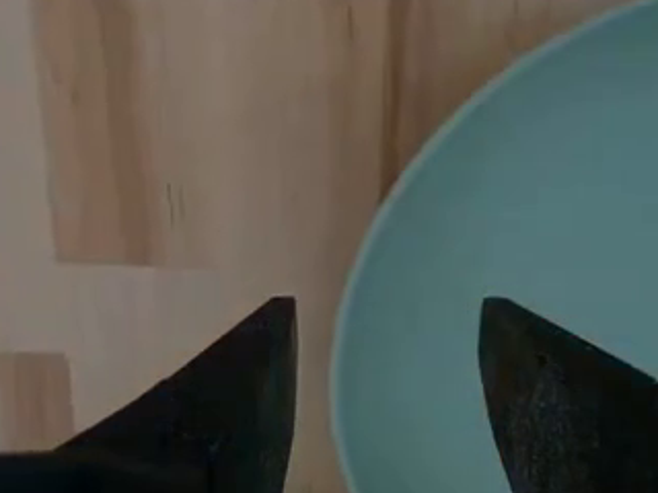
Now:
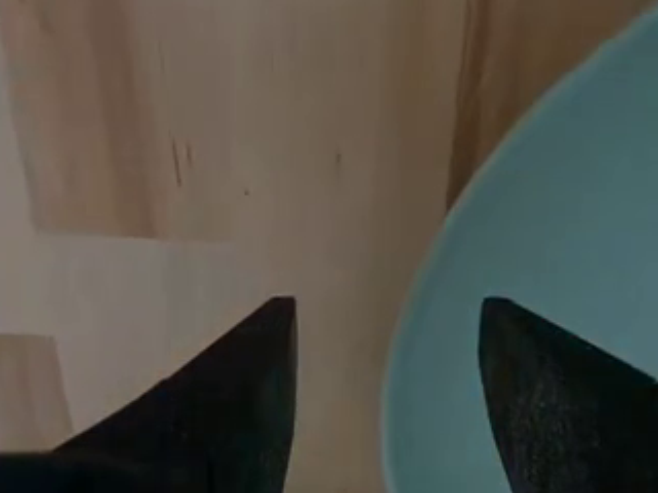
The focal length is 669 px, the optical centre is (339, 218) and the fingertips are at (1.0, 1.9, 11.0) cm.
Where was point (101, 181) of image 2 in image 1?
[111, 221]
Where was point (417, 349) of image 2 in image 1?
[359, 346]
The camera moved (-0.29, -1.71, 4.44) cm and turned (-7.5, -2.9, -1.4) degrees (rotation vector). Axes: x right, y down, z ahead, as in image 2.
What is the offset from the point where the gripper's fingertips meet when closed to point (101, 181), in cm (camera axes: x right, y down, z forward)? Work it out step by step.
In image 1: (111, 221)
Lens distortion: small
With the camera's turn undone = (111, 221) rotated by (7.5, 2.9, 1.4) degrees = (148, 128)
Shift in y = 128 - 181 = -53 px
Pixels from centre = 128 - 218 = -90 px
Depth = (focal length × move down - pixels from centre × move ahead) / shift = (669 × (-1.71) - (-90) × 4.44) / (-53) = (-1143.99 - (-399.6)) / (-53) = -744.39 / (-53) = 14.0 cm
Right of the camera = (x - centre x) × depth / focal length = (101 - 339) × 14.0 / 669 = -5.0 cm
Down from the camera = (y - centre y) × depth / focal length = (181 - 218) × 14.0 / 669 = -0.8 cm
From the fingertips = (right, down, depth) - fingertips = (-5.0, -0.8, 14.0) - (1.0, 1.9, 11.0) = (-6.0, -2.7, 3.0) cm
Would the fingertips close on that exact spot? no
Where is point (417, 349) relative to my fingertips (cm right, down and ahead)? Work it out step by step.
In image 1: (359, 346)
Lens distortion: small
With the camera's turn undone = (359, 346) rotated by (7.5, 2.9, 1.4) degrees = (390, 258)
Shift in y = 258 - 349 = -91 px
Pixels from centre = 258 - 218 = 40 px
Depth = (focal length × move down - pixels from centre × move ahead) / shift = (669 × (-1.71) - 40 × 4.44) / (-91) = (-1143.99 - 177.6) / (-91) = -1321.59 / (-91) = 14.5 cm
Right of the camera = (x - centre x) × depth / focal length = (417 - 339) × 14.5 / 669 = 1.7 cm
Down from the camera = (y - centre y) × depth / focal length = (349 - 218) × 14.5 / 669 = 2.8 cm
From the fingertips = (right, down, depth) - fingertips = (1.7, 2.8, 14.5) - (1.0, 1.9, 11.0) = (0.7, 0.9, 3.5) cm
Would the fingertips close on that exact spot? no
